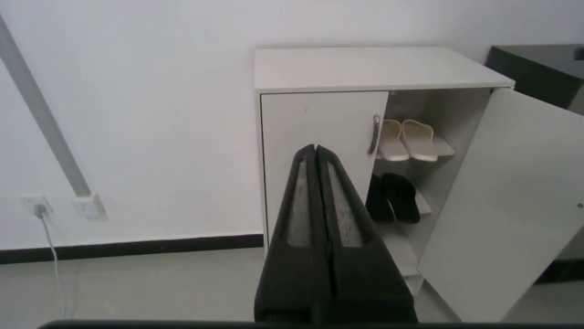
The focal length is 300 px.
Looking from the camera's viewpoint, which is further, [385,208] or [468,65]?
[385,208]

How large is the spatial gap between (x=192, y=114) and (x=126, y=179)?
1.014ft

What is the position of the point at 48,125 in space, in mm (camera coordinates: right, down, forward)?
(-626, -111, 759)

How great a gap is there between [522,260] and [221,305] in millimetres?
820

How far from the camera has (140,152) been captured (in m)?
0.843

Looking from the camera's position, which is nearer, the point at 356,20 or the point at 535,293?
the point at 356,20

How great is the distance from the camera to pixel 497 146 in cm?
59.5

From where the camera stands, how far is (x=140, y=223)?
999mm

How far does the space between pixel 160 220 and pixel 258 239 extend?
345 millimetres

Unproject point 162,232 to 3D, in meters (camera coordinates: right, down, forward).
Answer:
(-0.451, 0.221, 1.034)

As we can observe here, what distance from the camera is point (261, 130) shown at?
524 millimetres

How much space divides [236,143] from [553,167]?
27.79 inches

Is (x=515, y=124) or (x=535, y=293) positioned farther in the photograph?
(x=535, y=293)

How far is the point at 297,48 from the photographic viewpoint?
27.50 inches

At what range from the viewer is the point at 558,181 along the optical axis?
51.0 centimetres

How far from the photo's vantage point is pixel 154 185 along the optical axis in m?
0.916

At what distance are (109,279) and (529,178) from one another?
3.996ft

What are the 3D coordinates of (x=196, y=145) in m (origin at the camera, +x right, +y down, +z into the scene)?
(-0.273, -0.066, 0.851)

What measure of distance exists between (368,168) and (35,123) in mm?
840

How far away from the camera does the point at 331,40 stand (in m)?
0.724

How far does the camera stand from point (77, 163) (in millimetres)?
842

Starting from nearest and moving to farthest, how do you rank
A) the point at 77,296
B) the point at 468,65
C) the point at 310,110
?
the point at 310,110, the point at 468,65, the point at 77,296

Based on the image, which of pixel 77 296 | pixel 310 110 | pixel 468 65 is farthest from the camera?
pixel 77 296
